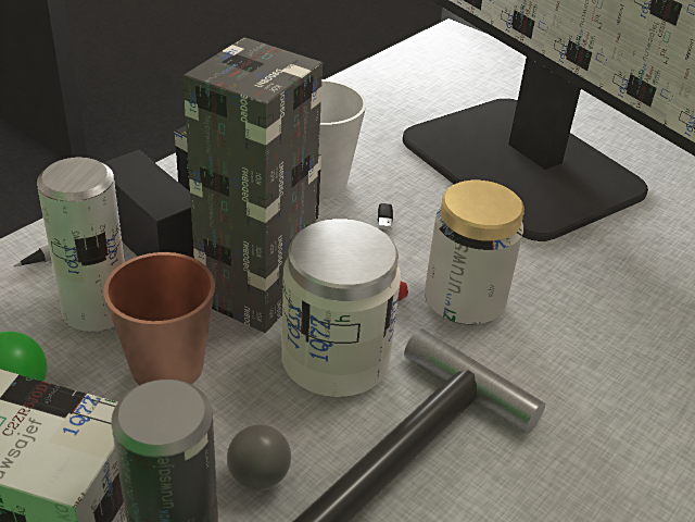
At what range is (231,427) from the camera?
637 mm

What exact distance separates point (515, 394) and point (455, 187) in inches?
6.71

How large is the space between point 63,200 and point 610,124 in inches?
25.21

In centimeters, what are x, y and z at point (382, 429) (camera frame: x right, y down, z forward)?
(2.6, 12.1, 64.5)

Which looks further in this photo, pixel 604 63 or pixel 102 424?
pixel 604 63

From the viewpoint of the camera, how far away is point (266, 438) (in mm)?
578

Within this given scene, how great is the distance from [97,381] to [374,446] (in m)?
0.212

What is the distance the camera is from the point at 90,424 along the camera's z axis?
543mm

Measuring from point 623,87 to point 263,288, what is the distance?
1.191ft

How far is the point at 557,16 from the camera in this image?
0.814m

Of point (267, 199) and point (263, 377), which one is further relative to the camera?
point (263, 377)

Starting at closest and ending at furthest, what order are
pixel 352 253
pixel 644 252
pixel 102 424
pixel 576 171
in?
pixel 102 424 → pixel 352 253 → pixel 644 252 → pixel 576 171

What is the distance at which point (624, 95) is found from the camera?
0.779 metres

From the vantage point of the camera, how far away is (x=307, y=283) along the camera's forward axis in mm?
604

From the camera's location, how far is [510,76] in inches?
42.70

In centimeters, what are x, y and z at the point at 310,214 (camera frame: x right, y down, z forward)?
(-3.0, -3.7, 70.7)

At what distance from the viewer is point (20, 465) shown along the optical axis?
0.516 metres
